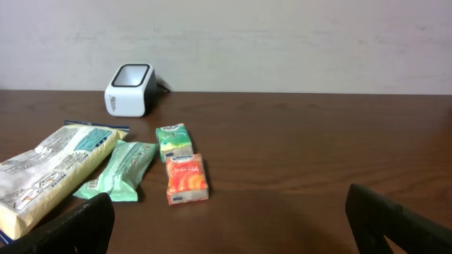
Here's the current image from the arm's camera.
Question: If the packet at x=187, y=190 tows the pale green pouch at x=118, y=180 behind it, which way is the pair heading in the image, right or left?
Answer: Right.

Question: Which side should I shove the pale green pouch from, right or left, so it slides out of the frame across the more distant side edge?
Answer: Left.

